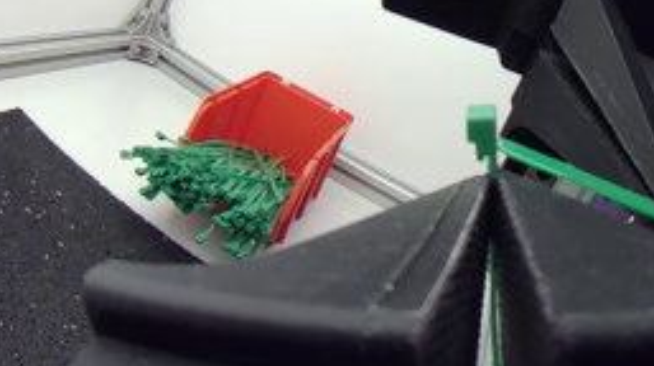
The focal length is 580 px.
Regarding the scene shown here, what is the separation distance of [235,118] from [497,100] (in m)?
0.375

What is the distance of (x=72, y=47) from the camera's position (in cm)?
78.9

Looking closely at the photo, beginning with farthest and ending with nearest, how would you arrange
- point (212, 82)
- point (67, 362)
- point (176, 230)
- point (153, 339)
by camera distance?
point (212, 82) > point (176, 230) > point (67, 362) > point (153, 339)

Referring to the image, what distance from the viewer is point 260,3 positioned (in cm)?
89.0

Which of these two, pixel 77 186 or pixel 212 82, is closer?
pixel 77 186

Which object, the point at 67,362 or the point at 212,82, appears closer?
the point at 67,362

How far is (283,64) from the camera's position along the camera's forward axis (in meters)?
0.907

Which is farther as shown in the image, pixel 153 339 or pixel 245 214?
pixel 245 214

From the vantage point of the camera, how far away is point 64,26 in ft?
2.649

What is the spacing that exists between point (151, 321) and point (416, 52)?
0.814 metres

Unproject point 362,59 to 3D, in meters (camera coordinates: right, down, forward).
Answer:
(0.053, -0.185, 0.858)

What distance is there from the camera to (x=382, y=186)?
2.865 ft

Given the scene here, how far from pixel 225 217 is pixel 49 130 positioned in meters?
0.281

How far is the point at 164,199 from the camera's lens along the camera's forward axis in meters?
0.648

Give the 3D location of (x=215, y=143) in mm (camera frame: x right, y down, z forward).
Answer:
(-131, -41, 667)

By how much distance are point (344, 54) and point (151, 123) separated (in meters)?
0.311

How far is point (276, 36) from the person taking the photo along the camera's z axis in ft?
2.946

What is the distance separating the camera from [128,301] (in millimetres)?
52

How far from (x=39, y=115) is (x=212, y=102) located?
23.7cm

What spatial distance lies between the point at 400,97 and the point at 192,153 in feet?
1.251

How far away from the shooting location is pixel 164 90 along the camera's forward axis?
2.935 ft

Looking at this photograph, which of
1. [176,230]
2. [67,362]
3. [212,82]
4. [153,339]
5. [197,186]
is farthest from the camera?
[212,82]

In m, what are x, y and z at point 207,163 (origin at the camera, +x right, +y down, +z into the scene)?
(-0.122, -0.015, 0.582)
